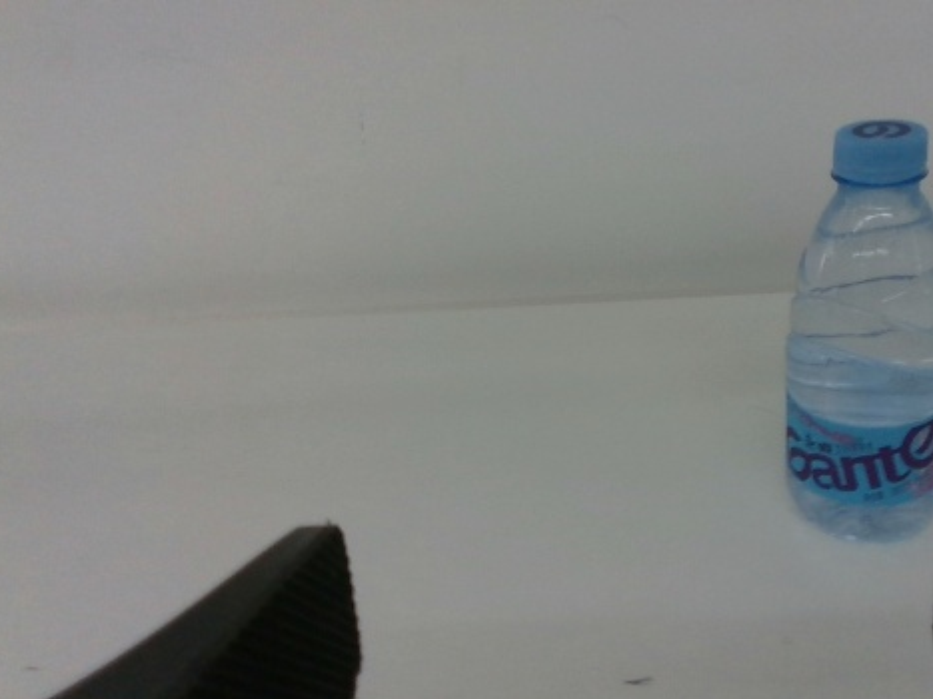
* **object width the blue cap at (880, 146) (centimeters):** 3.0
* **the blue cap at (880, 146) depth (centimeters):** 30.7
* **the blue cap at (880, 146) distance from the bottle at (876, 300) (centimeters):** 5.5
